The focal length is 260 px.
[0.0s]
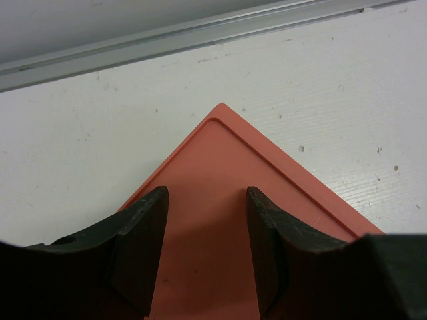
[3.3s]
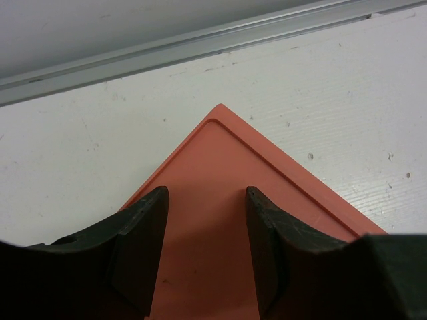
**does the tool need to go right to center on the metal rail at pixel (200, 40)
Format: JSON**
{"value": false}

